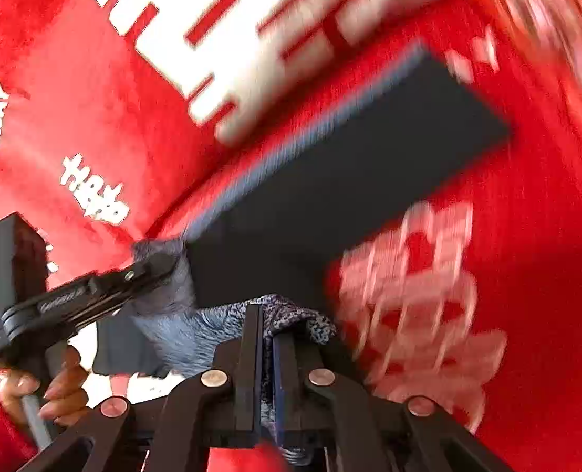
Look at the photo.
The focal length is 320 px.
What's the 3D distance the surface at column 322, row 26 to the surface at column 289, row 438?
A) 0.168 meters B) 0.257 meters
B
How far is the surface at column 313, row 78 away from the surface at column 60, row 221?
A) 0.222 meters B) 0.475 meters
B
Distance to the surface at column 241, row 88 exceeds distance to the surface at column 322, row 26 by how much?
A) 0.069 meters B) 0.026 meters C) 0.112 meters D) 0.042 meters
D
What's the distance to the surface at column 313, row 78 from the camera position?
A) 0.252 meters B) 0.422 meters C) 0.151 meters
A
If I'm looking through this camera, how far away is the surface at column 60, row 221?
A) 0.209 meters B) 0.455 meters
B
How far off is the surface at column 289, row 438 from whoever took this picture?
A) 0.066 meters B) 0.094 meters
A
